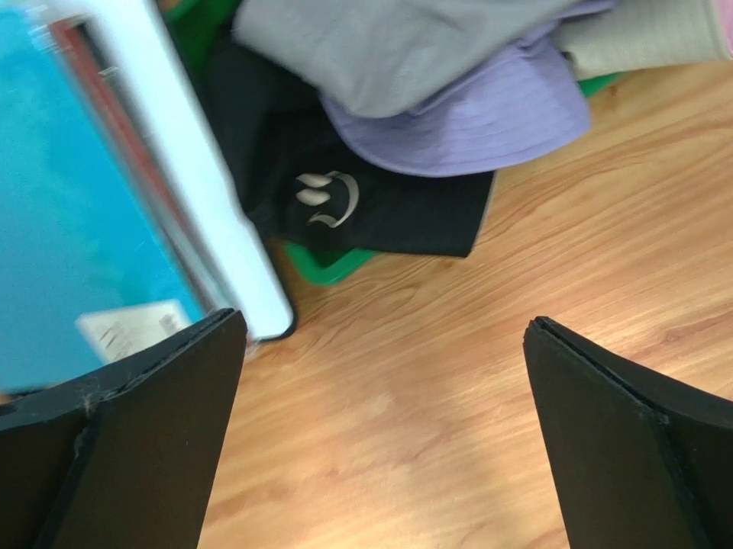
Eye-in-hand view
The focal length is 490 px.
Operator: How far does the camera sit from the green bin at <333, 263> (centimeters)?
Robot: 33.1
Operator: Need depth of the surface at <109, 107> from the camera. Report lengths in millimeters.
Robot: 271
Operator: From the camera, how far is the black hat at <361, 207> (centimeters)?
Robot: 30.7
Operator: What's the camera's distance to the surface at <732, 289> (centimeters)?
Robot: 31.6
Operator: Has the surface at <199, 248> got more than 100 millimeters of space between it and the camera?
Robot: yes
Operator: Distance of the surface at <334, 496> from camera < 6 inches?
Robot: no
